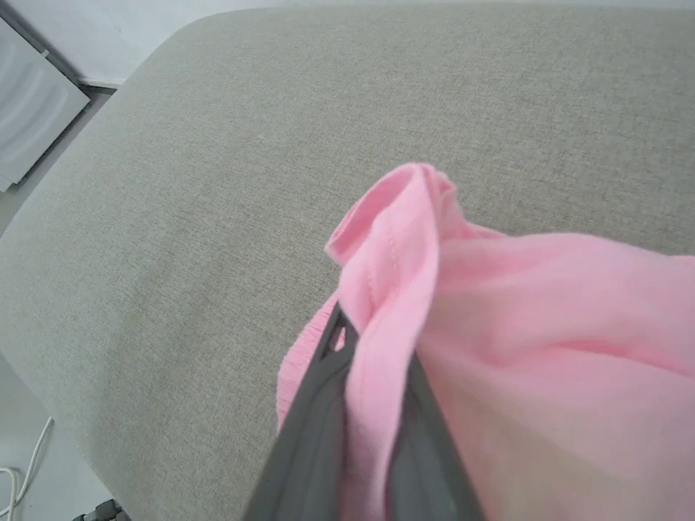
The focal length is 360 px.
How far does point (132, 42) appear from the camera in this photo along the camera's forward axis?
99.0cm

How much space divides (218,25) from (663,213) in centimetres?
53.5

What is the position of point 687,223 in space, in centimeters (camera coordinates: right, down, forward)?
(15.9, -1.7, 15.6)

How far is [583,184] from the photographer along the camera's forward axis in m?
0.181

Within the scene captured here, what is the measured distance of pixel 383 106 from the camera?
0.261 m

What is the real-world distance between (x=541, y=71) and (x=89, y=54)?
1.491m

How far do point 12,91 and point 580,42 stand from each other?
1.752m

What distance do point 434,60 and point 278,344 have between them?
24.1 centimetres

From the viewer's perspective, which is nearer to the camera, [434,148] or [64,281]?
[434,148]

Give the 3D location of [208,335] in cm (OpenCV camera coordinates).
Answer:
(-8.8, 4.7, 22.9)

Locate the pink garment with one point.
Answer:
(599, 325)

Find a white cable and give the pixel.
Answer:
[6,482]

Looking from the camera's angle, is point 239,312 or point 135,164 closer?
point 239,312

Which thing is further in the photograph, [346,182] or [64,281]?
[64,281]

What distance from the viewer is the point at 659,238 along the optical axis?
156 mm

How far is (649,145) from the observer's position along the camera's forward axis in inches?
7.09

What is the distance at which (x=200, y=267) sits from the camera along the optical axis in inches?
9.87

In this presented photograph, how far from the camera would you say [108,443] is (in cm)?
23.3

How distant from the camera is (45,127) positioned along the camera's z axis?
138.0cm
